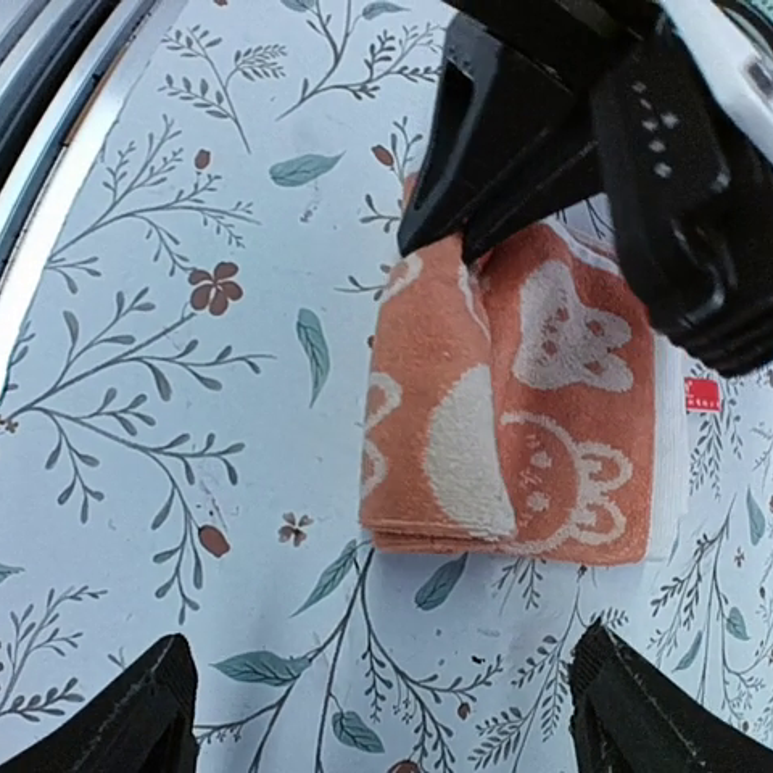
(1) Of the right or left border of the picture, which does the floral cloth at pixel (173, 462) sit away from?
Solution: right
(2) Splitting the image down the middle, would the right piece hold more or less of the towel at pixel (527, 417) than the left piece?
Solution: more
